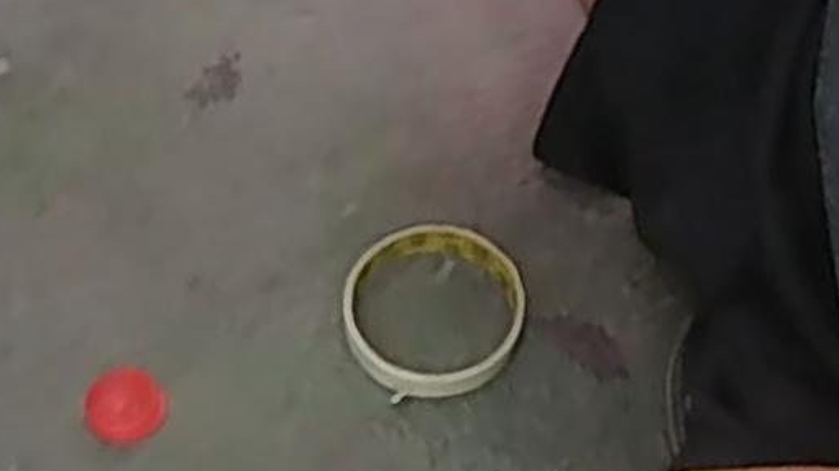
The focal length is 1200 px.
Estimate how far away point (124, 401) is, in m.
0.534
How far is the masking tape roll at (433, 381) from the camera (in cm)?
56.2
